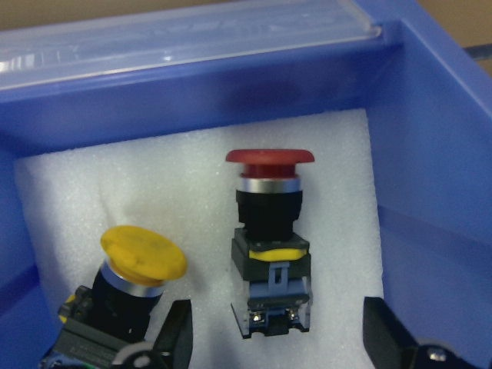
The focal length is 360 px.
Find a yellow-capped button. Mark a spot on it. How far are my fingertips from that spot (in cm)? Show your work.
Where the fingertips would meet: pixel (275, 313), depth ≈ 16.0 cm
Yellow-capped button: pixel (146, 257), depth ≈ 15.0 cm
Ahead = object depth - fingertip depth = 15.0 - 16.0 = -1.0 cm
Right of the fingertips ≈ -5.5 cm
Down from the fingertips ≈ -2.7 cm
Total distance = sqrt(ahead^2 + right^2 + down^2) = sqrt((-1.0)^2 + (-5.5)^2 + (-2.7)^2) = 6.2 cm
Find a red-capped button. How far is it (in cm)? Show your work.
Position in the image: (264, 163)
Edges: (270, 149), (270, 177)
Span in the image = 177 - 149 = 28 px
Real span ≈ 1.2 cm
Depth = focal length * real span / span in the image = 360 * 1.2 / 28 = 15.4 cm
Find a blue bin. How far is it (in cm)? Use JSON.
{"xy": [212, 65], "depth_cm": 13.4}
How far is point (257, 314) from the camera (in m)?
0.151
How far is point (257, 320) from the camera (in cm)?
15.2
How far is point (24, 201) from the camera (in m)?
0.171
